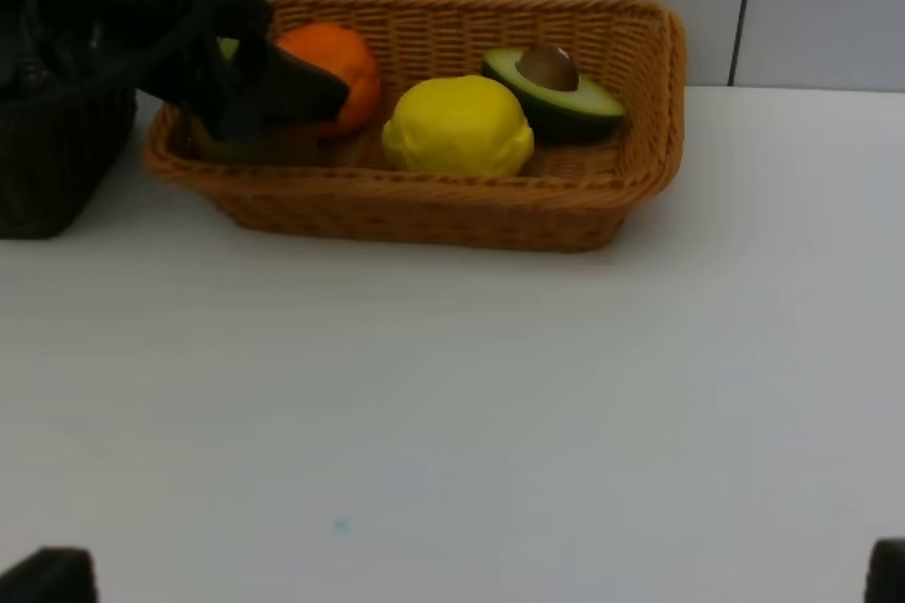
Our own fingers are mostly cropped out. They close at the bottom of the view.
the tan basket seen at (570, 202) left or right of hand = right
fingertip distance (the lemon seen at (462, 125)) (meters) = 0.438
end effector to the tan basket seen at (570, 202) axial (meters) = 0.380
